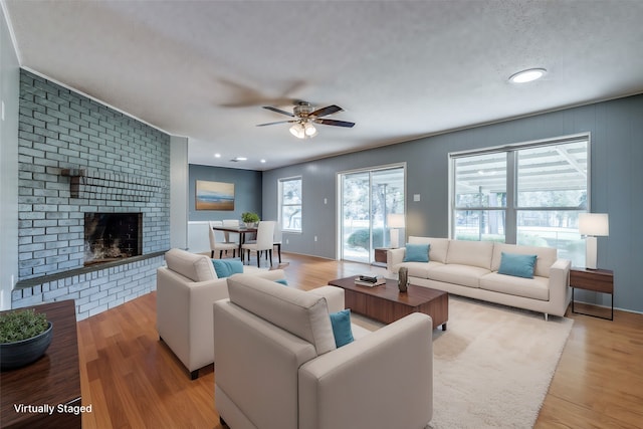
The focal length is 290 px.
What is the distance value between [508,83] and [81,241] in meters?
5.01

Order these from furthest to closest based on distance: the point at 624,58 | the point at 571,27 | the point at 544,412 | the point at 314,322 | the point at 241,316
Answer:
the point at 624,58
the point at 571,27
the point at 544,412
the point at 241,316
the point at 314,322

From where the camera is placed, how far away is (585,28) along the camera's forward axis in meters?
2.15

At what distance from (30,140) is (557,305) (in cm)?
555

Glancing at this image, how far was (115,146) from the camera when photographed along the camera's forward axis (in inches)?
151

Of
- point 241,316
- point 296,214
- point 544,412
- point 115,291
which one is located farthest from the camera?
point 296,214

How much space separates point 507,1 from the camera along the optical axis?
1.88 metres

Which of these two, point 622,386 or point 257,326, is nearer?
point 257,326

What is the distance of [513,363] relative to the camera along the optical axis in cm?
230

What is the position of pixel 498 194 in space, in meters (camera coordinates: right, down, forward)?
(2.73, -0.31, 4.50)

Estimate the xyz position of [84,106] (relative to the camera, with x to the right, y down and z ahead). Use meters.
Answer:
(-2.73, -1.24, 3.38)

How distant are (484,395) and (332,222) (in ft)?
17.6

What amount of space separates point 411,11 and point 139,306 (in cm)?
416

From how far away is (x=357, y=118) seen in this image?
4223 mm

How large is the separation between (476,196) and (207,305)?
4.35 metres

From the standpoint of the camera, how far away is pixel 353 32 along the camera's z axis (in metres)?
2.20

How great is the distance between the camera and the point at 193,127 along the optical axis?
4602 mm

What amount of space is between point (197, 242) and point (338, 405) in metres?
7.76

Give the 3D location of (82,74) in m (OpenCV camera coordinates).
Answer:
(-2.35, -1.37, 2.88)

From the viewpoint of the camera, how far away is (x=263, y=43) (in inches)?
91.7

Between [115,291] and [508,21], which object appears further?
[115,291]

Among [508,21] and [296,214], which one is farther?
[296,214]

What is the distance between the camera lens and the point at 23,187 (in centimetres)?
275
